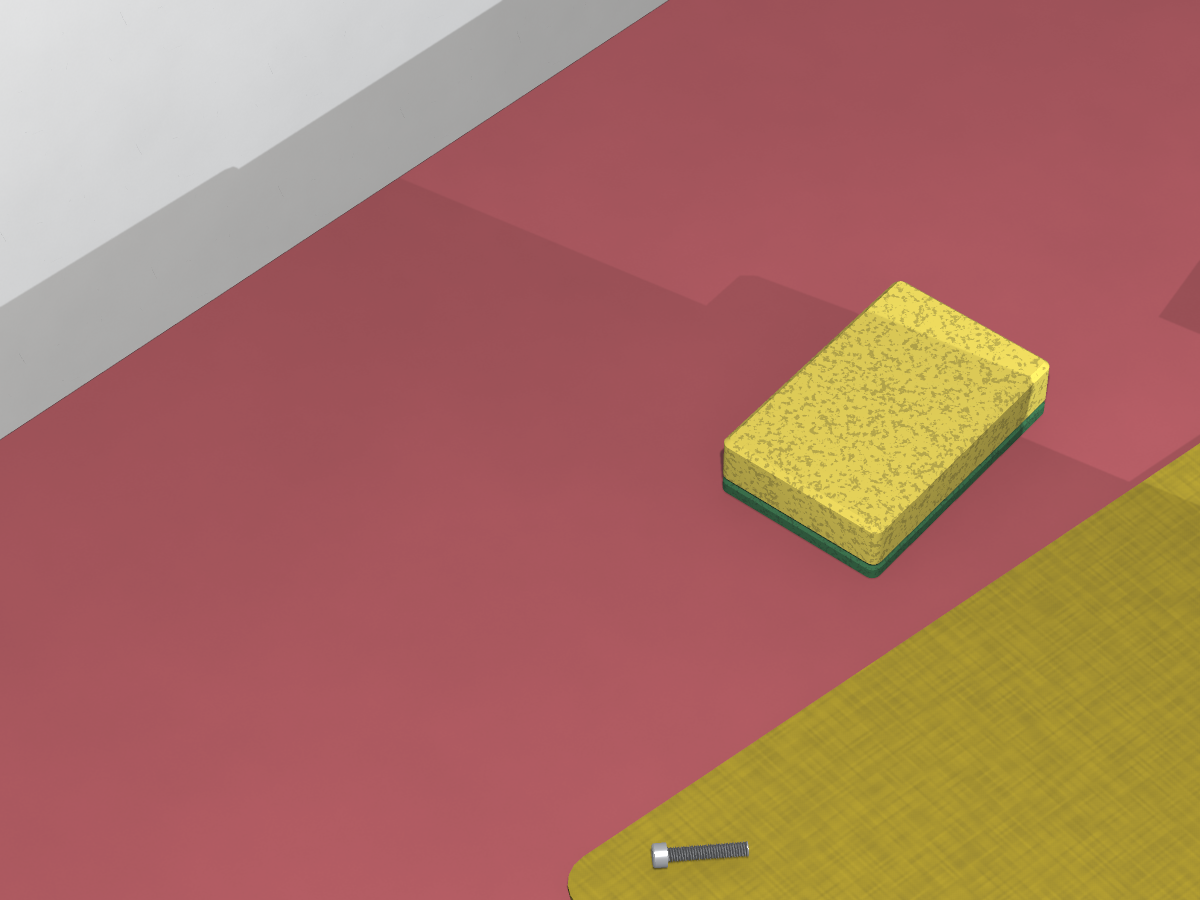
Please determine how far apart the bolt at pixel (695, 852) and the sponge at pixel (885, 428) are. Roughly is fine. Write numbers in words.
eighteen centimetres
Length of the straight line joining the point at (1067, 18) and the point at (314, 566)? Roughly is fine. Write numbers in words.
thirty-nine centimetres
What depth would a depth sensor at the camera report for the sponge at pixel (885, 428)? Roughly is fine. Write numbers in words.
one hundred thirty centimetres
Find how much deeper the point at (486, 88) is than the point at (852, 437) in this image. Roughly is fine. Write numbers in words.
twenty-five centimetres
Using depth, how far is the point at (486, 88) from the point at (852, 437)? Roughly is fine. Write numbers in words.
thirty-two centimetres
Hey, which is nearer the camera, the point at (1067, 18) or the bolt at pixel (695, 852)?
the bolt at pixel (695, 852)
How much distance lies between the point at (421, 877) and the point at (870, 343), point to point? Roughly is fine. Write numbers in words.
twenty-six centimetres
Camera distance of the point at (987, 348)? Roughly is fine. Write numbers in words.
one hundred thirty-three centimetres
